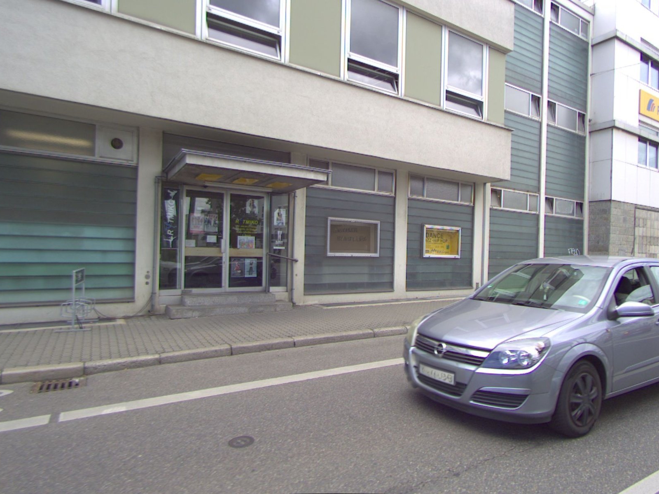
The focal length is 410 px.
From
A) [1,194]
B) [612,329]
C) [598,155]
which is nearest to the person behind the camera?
[612,329]

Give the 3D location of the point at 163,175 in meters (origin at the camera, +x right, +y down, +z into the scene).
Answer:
(-3.42, -1.43, 8.49)

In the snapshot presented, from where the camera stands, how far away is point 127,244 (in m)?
8.32

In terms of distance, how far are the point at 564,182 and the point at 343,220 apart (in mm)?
11005

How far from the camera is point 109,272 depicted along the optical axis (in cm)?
816

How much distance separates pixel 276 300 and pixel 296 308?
2.01 feet

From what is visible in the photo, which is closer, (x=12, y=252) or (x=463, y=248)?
(x=12, y=252)

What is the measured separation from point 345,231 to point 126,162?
5588 millimetres

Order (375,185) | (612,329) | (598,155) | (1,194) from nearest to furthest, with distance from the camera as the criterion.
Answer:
(612,329) → (1,194) → (375,185) → (598,155)

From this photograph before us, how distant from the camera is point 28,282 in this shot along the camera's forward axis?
7486 mm

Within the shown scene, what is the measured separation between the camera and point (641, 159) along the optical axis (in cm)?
1817

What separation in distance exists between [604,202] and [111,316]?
1804 cm

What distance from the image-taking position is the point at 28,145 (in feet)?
24.5

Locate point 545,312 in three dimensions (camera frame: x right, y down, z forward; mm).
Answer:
(2093, 605, 3857)

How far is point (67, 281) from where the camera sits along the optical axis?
7801mm

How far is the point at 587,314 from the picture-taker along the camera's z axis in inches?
147

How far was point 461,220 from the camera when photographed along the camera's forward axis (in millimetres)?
13383

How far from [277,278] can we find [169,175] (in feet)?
11.5

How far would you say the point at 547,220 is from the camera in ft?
51.5

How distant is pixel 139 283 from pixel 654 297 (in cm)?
836

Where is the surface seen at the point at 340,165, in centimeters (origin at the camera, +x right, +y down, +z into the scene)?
(31, -220, 1138)

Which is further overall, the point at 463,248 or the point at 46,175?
the point at 463,248
